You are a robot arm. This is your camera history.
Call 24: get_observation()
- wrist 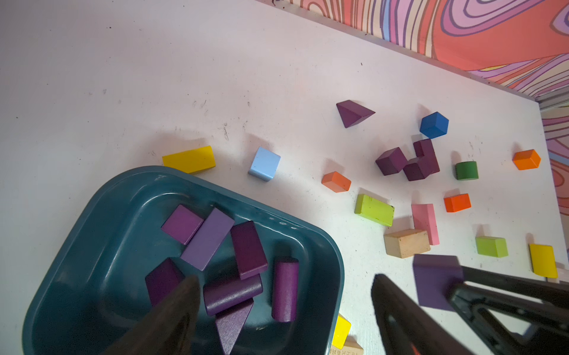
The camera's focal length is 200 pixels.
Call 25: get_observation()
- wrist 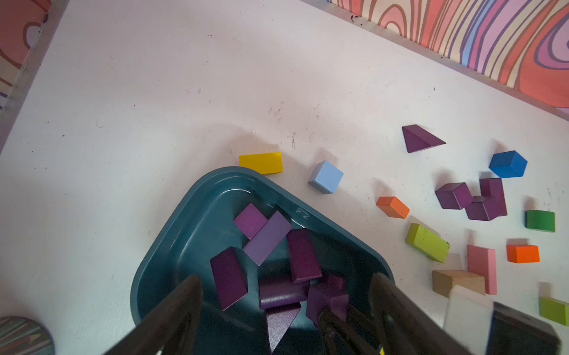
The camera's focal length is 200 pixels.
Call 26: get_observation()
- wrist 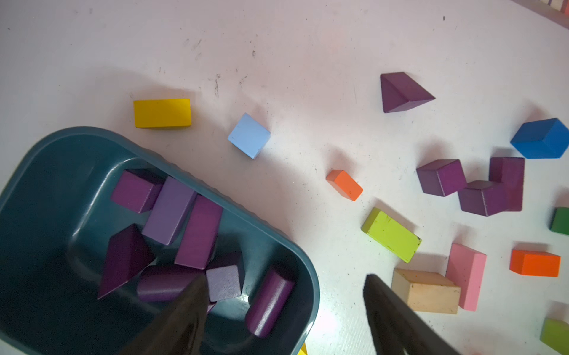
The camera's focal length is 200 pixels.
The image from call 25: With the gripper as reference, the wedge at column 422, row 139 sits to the right.
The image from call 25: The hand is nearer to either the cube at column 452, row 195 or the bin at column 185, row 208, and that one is the bin.
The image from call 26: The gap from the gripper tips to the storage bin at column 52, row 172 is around 19.6 cm.
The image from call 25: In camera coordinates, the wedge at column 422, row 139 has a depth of 29.2 cm.
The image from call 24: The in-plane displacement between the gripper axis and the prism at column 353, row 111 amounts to 10.3 cm to the right and 3.0 cm up.
